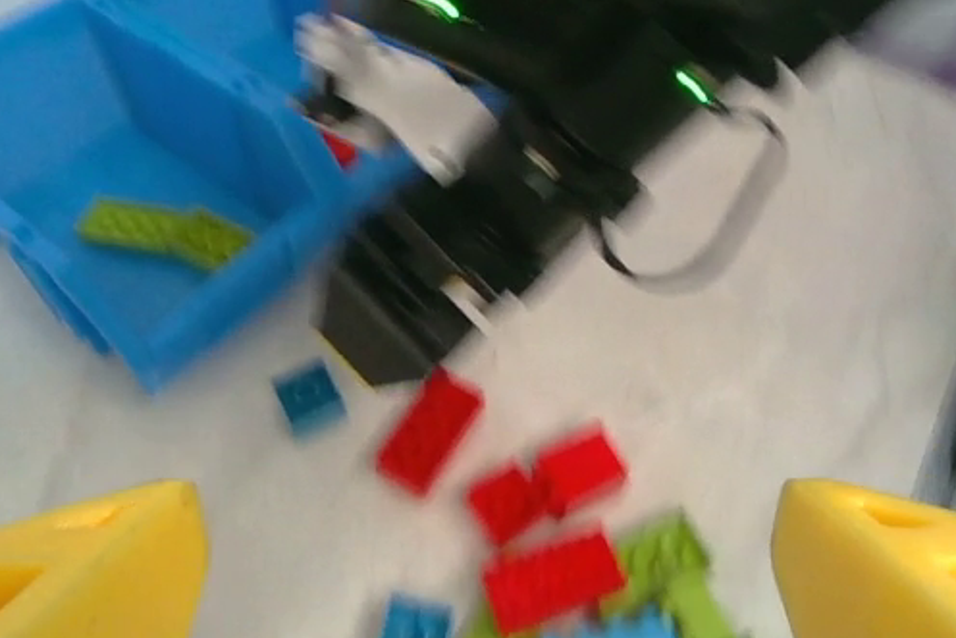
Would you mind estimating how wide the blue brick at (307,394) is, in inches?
1.2 inches, roughly.

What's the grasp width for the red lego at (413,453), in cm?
Around 3.2 centimeters across.

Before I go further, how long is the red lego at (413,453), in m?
Around 0.064 meters long.

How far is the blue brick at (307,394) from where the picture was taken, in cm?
It's about 42.0 centimeters away.

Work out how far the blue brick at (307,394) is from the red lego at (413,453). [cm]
7.0 centimeters

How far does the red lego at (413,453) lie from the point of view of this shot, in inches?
I'd say 15.7 inches.

